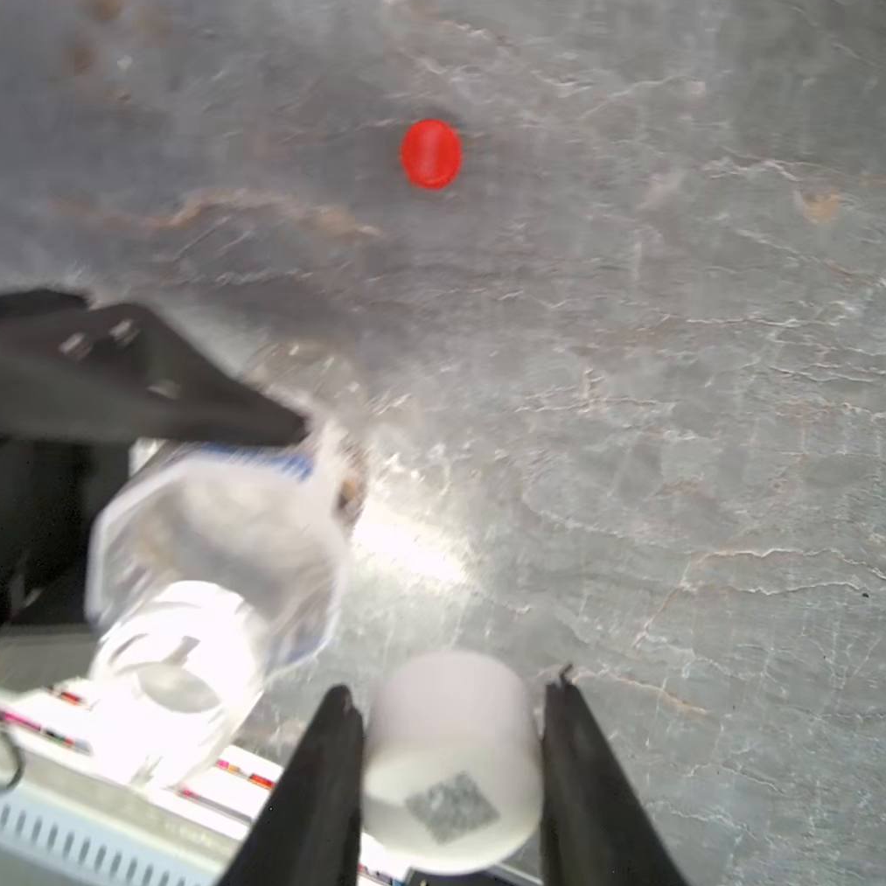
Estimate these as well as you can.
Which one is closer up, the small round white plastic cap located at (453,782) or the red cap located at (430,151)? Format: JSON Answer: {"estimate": "small round white plastic cap"}
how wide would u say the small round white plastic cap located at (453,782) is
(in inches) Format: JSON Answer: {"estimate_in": 1.0}
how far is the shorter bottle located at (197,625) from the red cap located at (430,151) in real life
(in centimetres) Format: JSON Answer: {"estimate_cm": 22.8}
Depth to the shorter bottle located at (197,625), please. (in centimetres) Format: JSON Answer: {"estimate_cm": 11.7}
